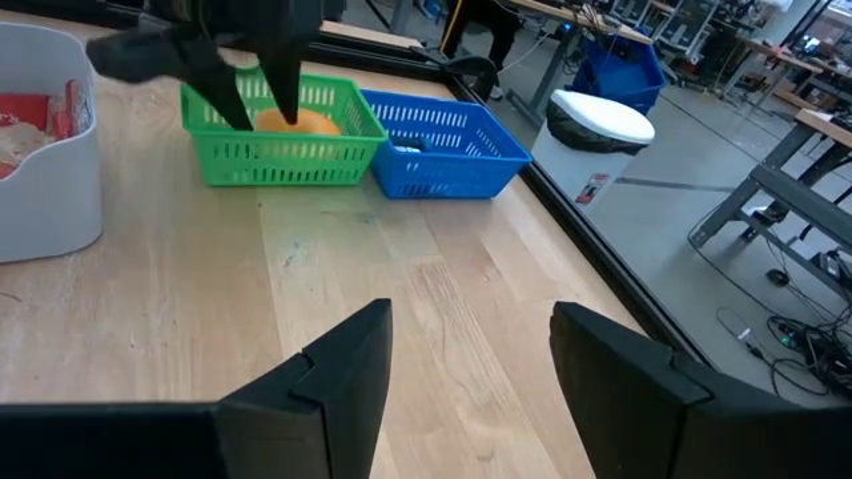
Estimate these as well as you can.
Robot: what's my move to the basket at (280,152) in my own frame, on all axes? Use mm.
Answer: 128mm to the left, then 3mm up, then 245mm forward
